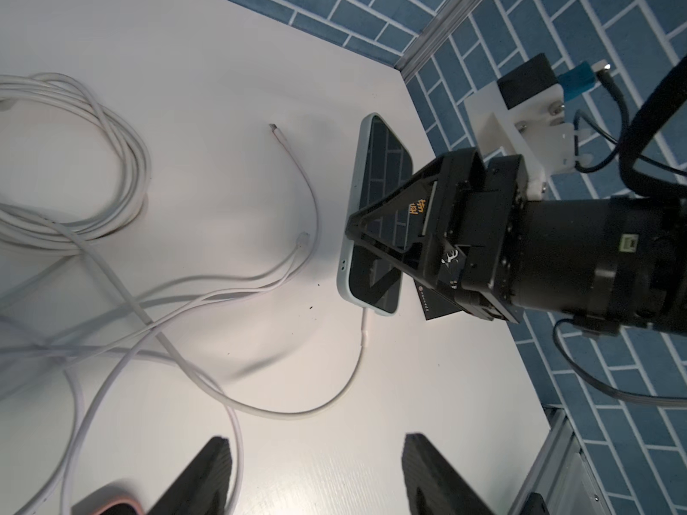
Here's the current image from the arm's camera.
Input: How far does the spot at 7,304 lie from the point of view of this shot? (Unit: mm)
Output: Approx. 155 mm
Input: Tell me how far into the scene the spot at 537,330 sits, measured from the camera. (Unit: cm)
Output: Approx. 58.5 cm
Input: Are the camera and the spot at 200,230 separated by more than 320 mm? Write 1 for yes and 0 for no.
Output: 0
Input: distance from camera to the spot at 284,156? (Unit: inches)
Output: Approx. 13.2 in
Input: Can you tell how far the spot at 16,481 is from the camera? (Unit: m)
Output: Approx. 0.136 m
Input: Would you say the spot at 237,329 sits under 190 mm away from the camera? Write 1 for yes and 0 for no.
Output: 0
